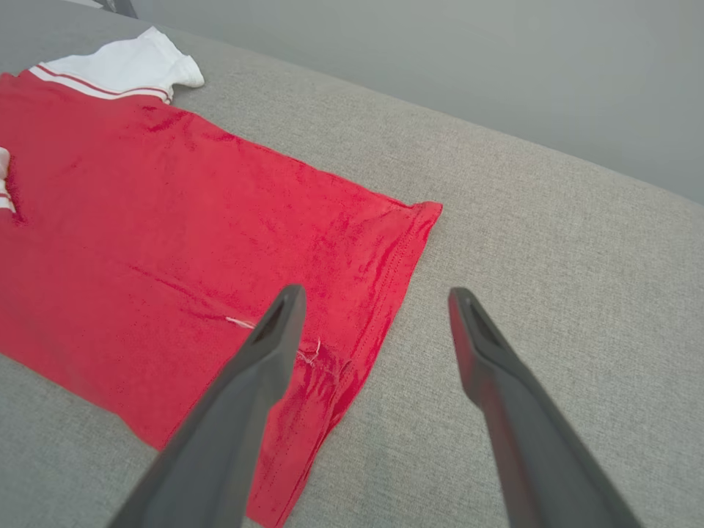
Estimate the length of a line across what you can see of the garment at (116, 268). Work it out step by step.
Physical size ≈ 22.7 cm
Opposite edges: (49, 379), (208, 121)
Size in the image = sqrt((208 - 49)^2 + (379 - 121)^2) = 303 px
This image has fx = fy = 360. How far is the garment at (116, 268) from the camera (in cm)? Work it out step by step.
Distance = focal length * physical size / size in the image = 360 * 22.7 / 303 = 27.0 cm
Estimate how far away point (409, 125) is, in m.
0.36
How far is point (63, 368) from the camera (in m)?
0.23
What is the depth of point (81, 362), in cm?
23.0
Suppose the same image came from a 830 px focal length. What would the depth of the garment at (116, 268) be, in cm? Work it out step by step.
Distance = focal length * physical size / size in the image = 830 * 22.7 / 303 = 62.2 cm
